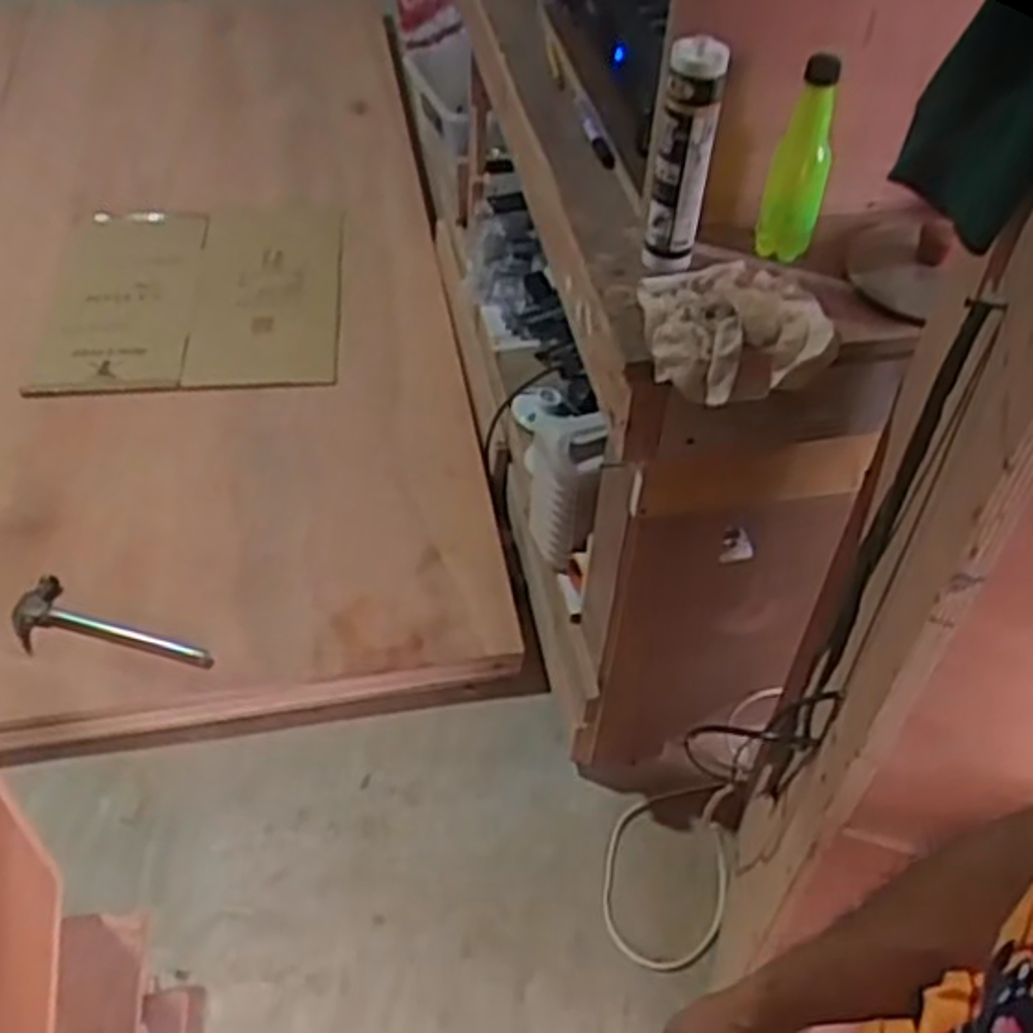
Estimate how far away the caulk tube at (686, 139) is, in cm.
100.3
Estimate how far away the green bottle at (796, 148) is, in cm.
104.5
